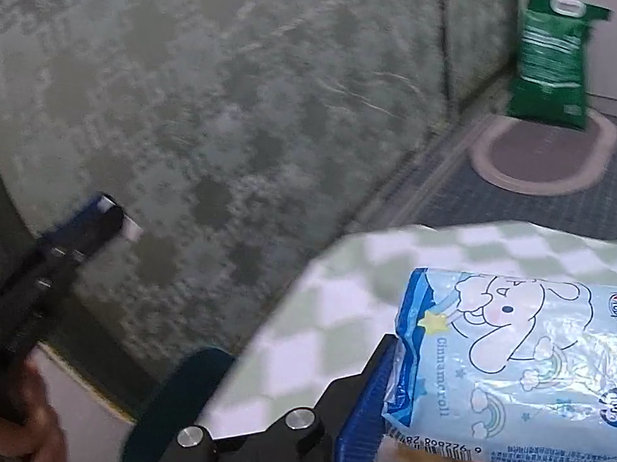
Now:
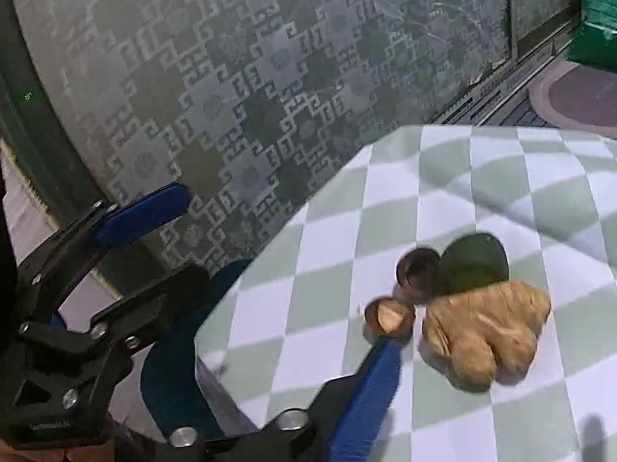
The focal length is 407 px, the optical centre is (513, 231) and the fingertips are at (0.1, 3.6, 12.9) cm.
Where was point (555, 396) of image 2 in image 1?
out of view
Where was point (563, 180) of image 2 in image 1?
[505, 288]
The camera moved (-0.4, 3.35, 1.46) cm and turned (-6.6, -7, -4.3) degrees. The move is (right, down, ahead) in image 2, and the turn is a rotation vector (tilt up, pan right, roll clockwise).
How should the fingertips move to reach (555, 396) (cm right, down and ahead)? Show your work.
In image 1: out of view, so can't triangulate
Depth by eye: about 14.1 cm
Right of the camera: about 1.5 cm
Down from the camera: about 6.1 cm
Offset = (right, down, depth) - fingertips = (1.5, 6.1, 14.1) - (0.1, 3.6, 12.9) = (1.4, 2.5, 1.2) cm
Between the fingers? no
